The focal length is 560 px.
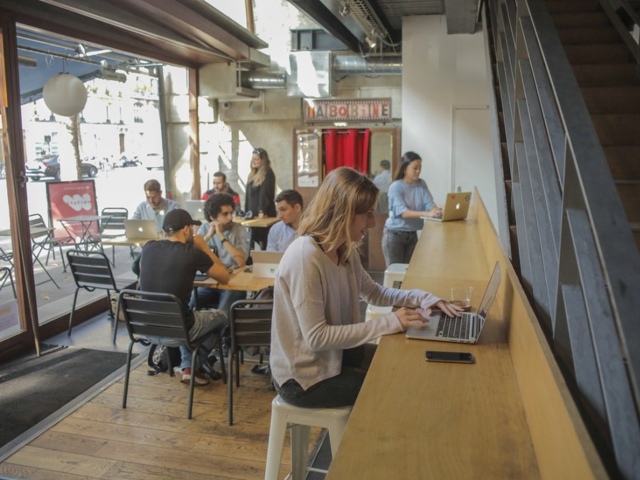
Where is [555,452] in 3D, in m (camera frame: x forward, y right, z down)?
(1.20, 0.50, 0.46)

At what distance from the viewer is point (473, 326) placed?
2211 mm

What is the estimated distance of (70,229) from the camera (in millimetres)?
6617

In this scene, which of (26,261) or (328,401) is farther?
(26,261)

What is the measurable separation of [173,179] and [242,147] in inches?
47.9

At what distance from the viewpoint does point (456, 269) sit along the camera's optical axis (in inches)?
129

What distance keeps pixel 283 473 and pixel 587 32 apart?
3.34m

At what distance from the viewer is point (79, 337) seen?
528 centimetres

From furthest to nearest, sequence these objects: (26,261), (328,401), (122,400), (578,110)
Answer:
1. (26,261)
2. (122,400)
3. (328,401)
4. (578,110)

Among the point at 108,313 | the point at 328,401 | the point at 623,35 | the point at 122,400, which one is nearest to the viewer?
the point at 328,401

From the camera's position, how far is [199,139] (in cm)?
882

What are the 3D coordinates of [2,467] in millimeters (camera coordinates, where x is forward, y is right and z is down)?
(3189, -1781, 1275)

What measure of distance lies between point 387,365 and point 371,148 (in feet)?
20.8

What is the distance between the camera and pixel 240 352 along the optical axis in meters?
4.59

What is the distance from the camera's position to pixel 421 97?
725cm

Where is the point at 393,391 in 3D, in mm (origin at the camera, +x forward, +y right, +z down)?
(1735, 227, 467)

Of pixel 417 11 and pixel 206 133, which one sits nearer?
pixel 417 11

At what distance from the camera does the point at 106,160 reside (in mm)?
7090

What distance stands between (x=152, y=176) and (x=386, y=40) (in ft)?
13.0

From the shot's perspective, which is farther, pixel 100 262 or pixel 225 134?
pixel 225 134

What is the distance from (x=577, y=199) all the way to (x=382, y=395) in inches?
31.6

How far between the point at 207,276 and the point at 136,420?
114cm

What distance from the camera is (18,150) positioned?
4.72m
